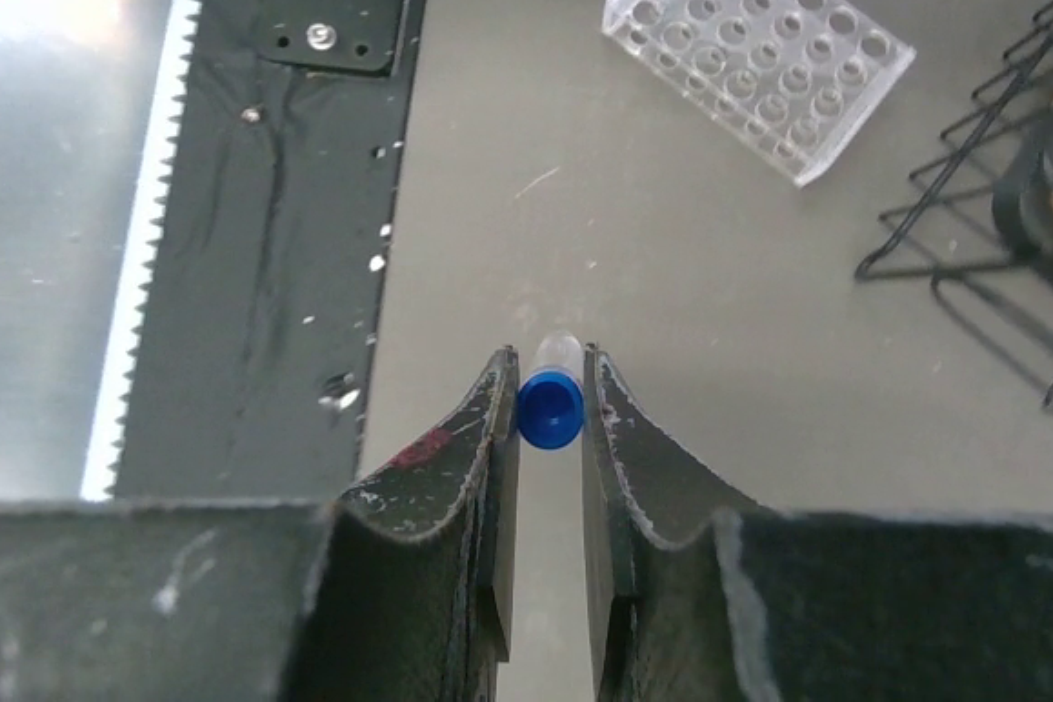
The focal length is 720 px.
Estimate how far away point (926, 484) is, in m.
0.349
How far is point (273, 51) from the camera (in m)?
0.359
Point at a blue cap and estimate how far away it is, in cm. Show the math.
Location: (550, 402)
Opposite edges: (550, 370), (550, 448)
Apparent size = 448 - 370 = 78 px
Actual size: about 1.5 cm
Depth = focal length * actual size / apparent size = 720 * 1.5 / 78 = 13.8 cm
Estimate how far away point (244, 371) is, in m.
0.346
